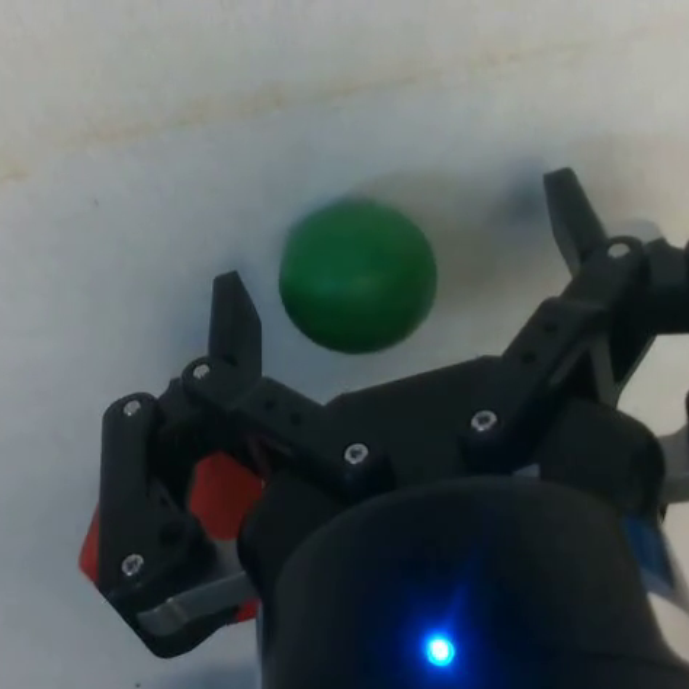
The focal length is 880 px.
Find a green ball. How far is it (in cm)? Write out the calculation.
Position in the image: (358, 276)
Edge pixels: (279, 276), (435, 276)
Apparent size = 435 - 279 = 156 px
True size ≈ 4.2 cm
Depth = focal length × true size / apparent size = 880 × 4.2 / 156 = 23.7 cm
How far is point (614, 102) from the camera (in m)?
0.234
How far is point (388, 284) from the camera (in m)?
0.228
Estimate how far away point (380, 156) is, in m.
0.249
